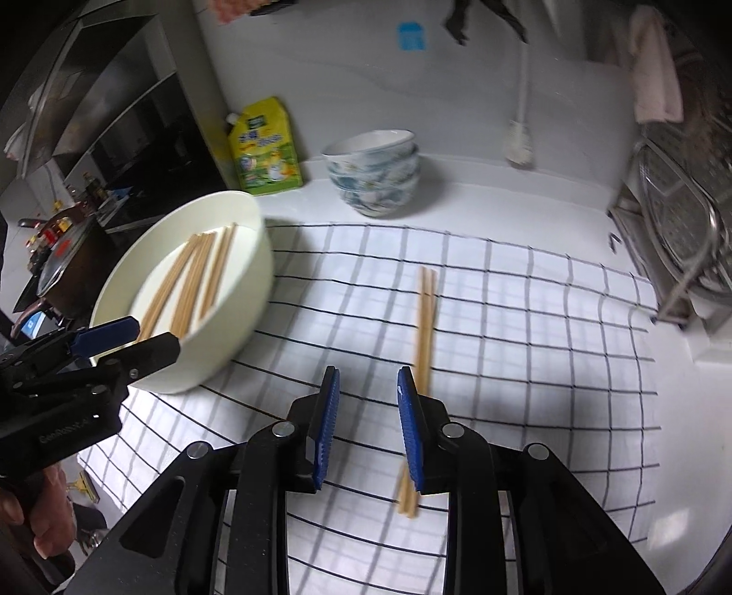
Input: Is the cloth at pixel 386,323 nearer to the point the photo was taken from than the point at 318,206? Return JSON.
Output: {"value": true}
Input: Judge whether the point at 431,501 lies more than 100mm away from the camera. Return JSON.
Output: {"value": true}
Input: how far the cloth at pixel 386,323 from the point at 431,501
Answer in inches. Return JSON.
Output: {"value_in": 6.5}
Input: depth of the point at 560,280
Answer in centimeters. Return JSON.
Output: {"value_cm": 24.3}
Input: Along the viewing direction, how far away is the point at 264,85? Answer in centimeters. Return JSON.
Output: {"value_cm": 32.4}
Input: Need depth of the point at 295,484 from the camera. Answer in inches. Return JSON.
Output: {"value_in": 2.5}
